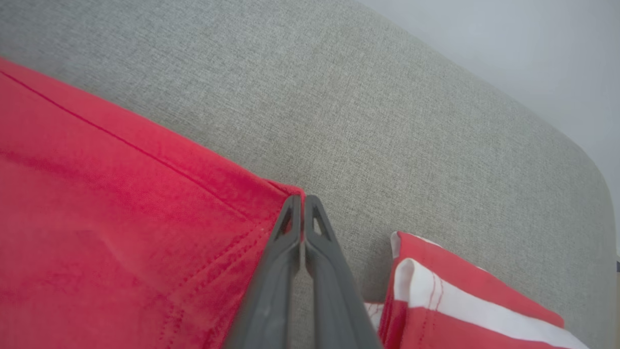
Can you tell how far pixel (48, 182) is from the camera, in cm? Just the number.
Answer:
10.9
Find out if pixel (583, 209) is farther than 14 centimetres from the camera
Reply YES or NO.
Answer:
YES
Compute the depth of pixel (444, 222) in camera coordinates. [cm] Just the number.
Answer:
16.2
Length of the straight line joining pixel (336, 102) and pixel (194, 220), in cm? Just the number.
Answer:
10.9
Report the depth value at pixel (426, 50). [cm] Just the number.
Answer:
21.6
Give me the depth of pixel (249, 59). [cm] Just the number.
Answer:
15.2
